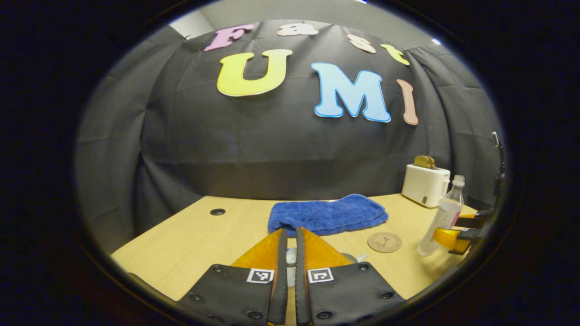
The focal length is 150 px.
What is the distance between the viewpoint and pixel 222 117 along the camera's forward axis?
52.7cm

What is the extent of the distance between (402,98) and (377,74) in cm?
20.5

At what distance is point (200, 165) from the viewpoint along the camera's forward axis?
0.558 meters

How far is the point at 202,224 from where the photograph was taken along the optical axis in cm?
37.1

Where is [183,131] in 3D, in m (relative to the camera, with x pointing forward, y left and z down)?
(0.505, 0.483, -0.183)

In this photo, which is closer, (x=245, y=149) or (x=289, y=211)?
(x=289, y=211)

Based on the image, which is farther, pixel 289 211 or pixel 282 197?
pixel 282 197

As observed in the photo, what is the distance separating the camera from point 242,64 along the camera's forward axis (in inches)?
19.41

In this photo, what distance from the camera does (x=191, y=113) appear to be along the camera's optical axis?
49.6 centimetres

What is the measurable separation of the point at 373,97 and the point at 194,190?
102.0 centimetres

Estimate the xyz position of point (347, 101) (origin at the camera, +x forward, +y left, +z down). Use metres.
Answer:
(0.551, -0.257, -0.334)

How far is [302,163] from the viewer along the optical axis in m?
0.589

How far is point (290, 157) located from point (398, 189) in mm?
611

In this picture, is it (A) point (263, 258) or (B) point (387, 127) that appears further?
(B) point (387, 127)

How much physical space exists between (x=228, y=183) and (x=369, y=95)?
2.669 feet

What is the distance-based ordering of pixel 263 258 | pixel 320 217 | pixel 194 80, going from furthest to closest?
1. pixel 194 80
2. pixel 320 217
3. pixel 263 258

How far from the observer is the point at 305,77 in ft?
1.752

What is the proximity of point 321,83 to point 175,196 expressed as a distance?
0.945 m

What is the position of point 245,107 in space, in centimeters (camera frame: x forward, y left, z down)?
(53.7, 18.5, -28.3)

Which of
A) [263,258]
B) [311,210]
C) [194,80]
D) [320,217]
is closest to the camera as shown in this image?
[263,258]

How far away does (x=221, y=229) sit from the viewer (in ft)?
1.187

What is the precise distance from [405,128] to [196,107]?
1028mm

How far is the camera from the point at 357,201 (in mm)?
477
